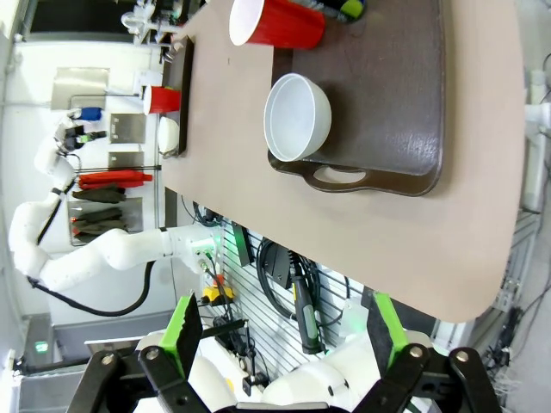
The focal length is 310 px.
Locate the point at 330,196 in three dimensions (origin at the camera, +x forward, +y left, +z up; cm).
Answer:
(41.5, -6.7, 2.3)

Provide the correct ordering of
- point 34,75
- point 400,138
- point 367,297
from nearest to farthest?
point 400,138 < point 367,297 < point 34,75

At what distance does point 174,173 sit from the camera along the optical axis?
3.362 ft

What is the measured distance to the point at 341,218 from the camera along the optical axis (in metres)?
0.402

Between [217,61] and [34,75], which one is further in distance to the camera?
[34,75]

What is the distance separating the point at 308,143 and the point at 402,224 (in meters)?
0.141

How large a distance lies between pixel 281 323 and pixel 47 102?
144.88 inches

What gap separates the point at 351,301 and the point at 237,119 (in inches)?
17.03

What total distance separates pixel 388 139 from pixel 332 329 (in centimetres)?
45.6

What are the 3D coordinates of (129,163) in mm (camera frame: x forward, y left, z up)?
(3648, 1920, 645)

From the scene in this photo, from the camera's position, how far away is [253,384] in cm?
87.0

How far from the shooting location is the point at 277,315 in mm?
818

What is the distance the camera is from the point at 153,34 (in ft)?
9.421

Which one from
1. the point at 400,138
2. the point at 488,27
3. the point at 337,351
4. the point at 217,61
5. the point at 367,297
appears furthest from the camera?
the point at 217,61

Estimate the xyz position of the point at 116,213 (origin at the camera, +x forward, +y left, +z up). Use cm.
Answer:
(360.2, 207.1, -0.4)

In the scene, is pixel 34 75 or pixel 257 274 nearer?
pixel 257 274

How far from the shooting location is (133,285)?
385.3 centimetres

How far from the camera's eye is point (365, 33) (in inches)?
12.94

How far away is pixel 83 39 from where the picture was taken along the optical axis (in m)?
2.702

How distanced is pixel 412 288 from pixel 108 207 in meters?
3.947

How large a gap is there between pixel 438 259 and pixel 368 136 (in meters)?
0.161

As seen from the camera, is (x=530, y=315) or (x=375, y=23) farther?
(x=530, y=315)

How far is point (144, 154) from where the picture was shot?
3721 millimetres
